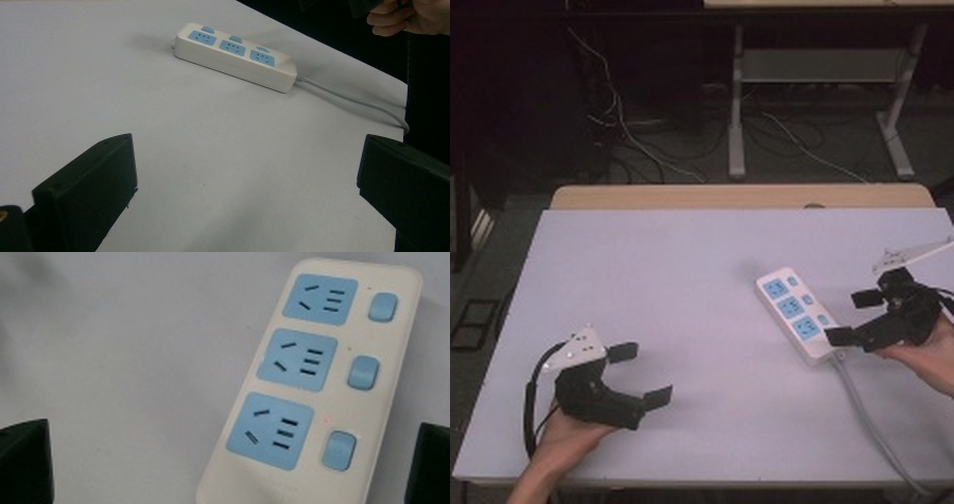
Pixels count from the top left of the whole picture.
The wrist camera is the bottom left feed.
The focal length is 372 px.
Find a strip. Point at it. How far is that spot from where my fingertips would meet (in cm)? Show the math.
Where the fingertips would meet: pixel (219, 424), depth ≈ 11.2 cm
Strip: pixel (312, 404), depth ≈ 17.8 cm
Forward = object depth - fingertip depth = 17.8 - 11.2 = 6.6 cm
Right of the fingertips ≈ 5.0 cm
Down from the fingertips ≈ -0.6 cm
Total distance = sqrt(forward^2 + right^2 + down^2) = sqrt(6.6^2 + 5.0^2 + (-0.6)^2) = 8.3 cm
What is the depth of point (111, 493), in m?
0.217
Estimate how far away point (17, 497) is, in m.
0.071
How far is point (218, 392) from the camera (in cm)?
22.9
